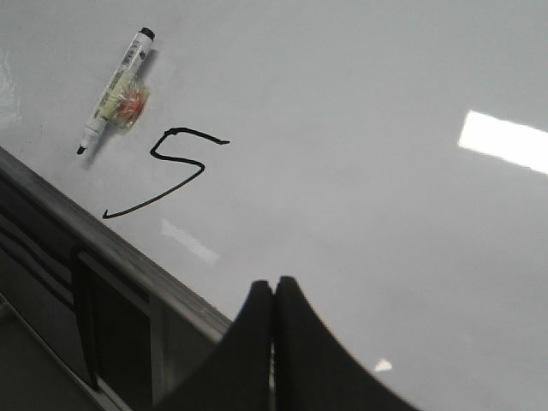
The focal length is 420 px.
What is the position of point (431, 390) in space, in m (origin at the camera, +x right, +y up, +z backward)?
(0.088, -0.111, -0.242)

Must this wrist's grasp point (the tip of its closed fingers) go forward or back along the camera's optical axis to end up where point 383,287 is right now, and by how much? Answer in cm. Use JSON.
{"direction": "forward", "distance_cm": 15.1}

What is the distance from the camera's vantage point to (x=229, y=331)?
8.6 centimetres

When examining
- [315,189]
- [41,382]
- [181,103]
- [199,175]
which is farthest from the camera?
[41,382]

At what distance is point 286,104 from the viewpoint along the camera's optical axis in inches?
13.14

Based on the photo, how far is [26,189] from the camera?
0.410 meters

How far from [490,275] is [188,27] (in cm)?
32.9

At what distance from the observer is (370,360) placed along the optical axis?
0.258 meters

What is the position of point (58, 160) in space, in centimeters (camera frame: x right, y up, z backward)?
(-21.3, 3.5, -41.1)

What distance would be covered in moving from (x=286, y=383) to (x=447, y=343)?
0.653ft

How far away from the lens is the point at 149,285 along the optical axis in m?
0.324

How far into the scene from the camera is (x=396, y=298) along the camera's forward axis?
0.263m

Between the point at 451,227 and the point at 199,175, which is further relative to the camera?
the point at 199,175

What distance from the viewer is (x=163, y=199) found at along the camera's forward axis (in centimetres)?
35.2

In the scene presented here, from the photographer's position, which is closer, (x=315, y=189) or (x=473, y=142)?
(x=473, y=142)

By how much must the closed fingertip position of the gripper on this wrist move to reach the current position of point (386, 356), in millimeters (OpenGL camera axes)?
(66, -65, -138)

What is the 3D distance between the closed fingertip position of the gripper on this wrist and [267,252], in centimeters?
18.7

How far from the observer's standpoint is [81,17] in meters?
0.462

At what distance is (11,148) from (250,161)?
0.280 metres

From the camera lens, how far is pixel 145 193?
361 millimetres

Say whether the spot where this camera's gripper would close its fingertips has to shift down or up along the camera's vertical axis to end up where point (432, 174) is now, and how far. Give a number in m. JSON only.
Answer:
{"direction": "up", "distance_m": 0.046}

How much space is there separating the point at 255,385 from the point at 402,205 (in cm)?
22.9

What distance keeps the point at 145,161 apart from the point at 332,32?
0.628ft

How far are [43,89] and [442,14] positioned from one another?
1.302ft

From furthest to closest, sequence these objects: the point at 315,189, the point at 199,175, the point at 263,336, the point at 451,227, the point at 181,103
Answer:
the point at 181,103 → the point at 199,175 → the point at 315,189 → the point at 451,227 → the point at 263,336

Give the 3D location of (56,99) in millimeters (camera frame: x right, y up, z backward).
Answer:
(-228, 100, -438)

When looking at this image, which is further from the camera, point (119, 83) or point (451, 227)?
point (119, 83)
